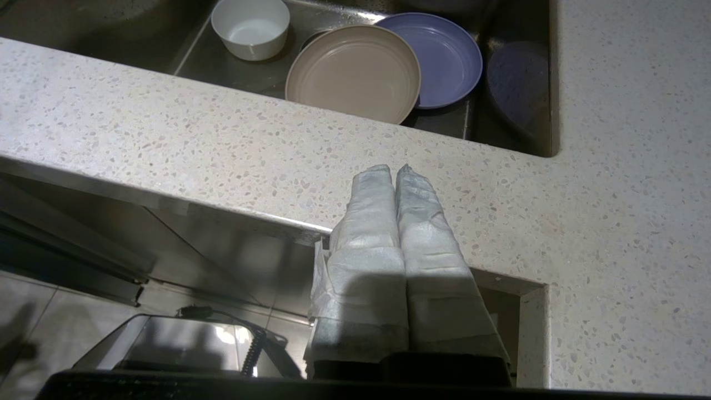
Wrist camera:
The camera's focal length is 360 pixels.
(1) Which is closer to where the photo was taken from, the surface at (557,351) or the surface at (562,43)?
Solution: the surface at (557,351)
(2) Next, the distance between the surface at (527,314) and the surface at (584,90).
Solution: 20.7 cm
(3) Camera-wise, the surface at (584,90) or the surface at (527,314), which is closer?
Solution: the surface at (527,314)
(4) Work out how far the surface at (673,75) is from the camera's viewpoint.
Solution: 33.4 cm
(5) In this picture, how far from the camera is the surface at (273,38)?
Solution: 56.0 cm
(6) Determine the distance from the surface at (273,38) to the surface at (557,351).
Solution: 55.1 cm
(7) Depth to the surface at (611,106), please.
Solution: 31.3 cm
